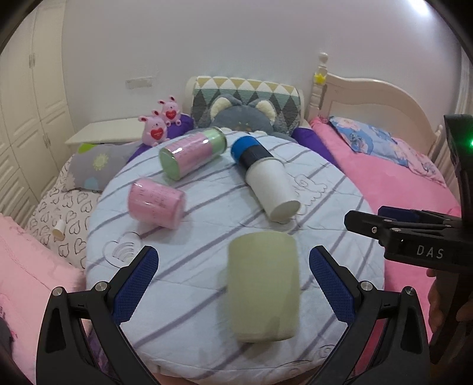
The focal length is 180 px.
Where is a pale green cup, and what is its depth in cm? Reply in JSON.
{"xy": [264, 286], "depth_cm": 14.2}
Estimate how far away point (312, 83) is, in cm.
100.1
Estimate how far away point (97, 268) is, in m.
0.185
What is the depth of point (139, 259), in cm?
8.7
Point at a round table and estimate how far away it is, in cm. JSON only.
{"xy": [206, 340], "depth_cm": 14.5}
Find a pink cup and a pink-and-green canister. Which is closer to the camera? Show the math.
Pink cup: pixel (155, 202), depth: about 21.9 cm
Pink-and-green canister: pixel (192, 152), depth: about 31.8 cm
Comparison: 21.9 < 31.8
Closer to the camera: pink cup
